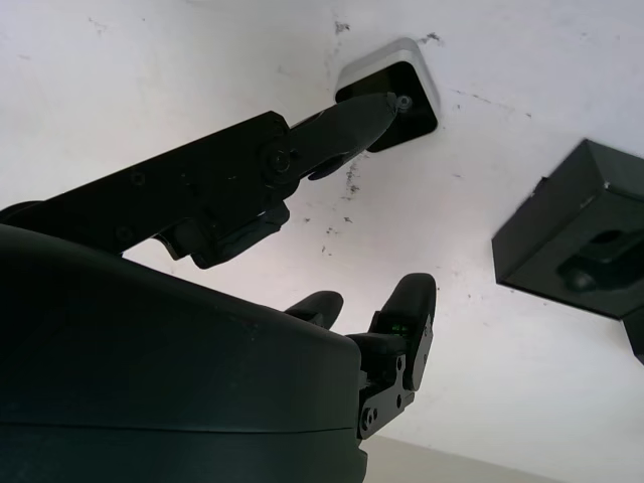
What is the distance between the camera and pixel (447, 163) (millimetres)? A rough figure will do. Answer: ~225 mm
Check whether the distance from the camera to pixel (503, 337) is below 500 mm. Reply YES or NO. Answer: YES
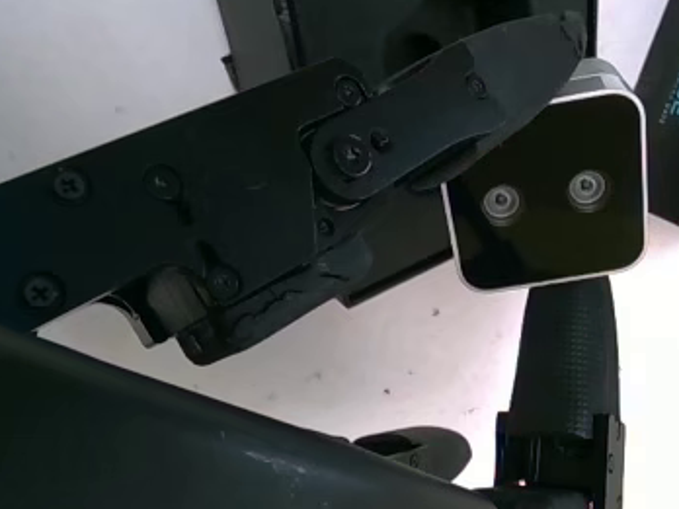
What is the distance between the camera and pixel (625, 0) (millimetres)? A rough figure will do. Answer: ~245 mm
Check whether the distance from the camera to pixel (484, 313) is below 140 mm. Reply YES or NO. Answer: NO
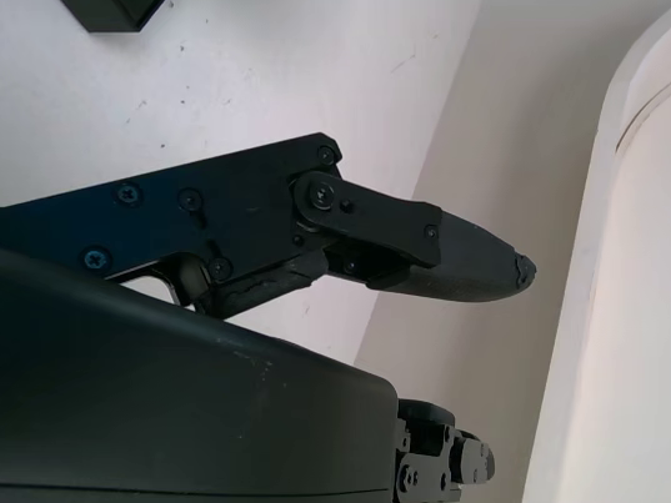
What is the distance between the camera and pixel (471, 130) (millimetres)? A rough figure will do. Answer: ~1148 mm
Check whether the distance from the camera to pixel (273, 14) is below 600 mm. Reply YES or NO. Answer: YES
